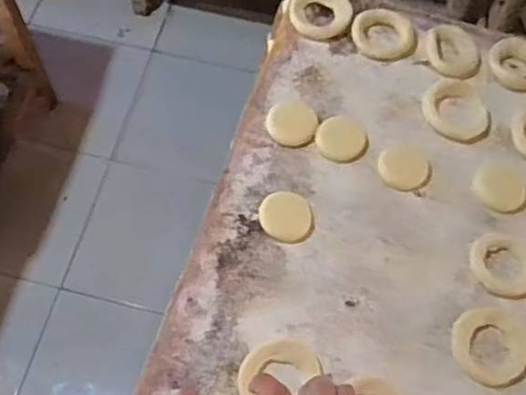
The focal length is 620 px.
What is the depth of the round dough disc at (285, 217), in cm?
59.1
